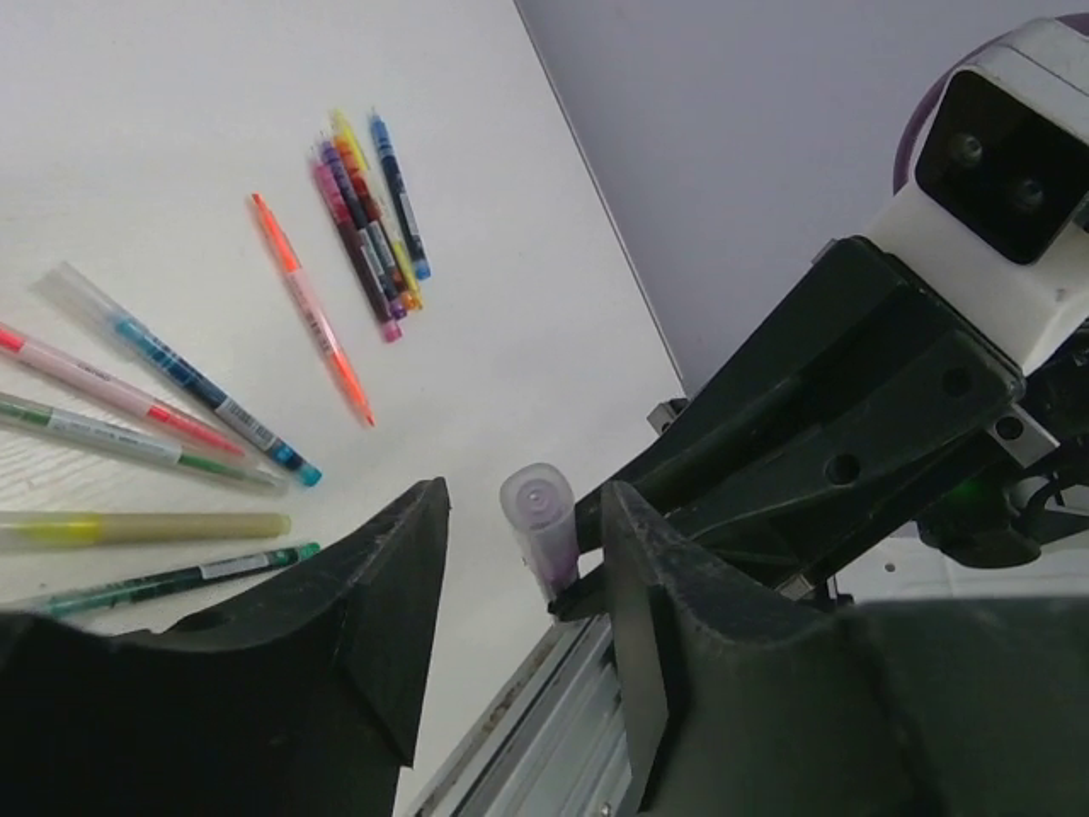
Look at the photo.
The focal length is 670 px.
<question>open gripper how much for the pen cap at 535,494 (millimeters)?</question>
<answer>It measures about 13 millimetres.</answer>
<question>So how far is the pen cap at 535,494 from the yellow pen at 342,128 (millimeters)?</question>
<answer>My estimate is 369 millimetres.</answer>
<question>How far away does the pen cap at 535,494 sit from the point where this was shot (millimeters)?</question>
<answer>It's 138 millimetres away.</answer>
